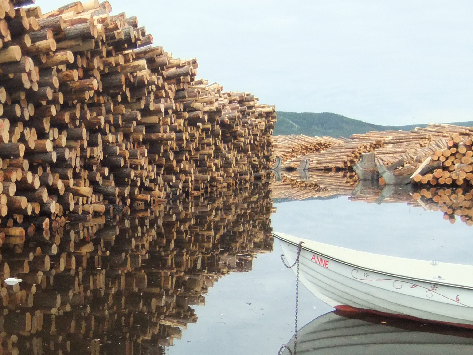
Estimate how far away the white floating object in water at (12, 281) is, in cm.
571.5
